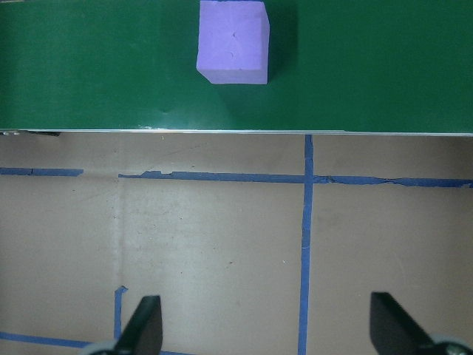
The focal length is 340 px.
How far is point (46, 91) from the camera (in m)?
0.391
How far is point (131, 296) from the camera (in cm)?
46.5
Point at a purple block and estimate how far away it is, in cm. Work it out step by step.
Position in the image: (233, 41)
Edges: (198, 42), (269, 42)
Apparent size = 269 - 198 = 71 px
Physical size: about 6.4 cm
Distance = focal length * physical size / apparent size = 340 * 6.4 / 71 = 30.6 cm
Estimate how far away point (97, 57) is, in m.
0.381
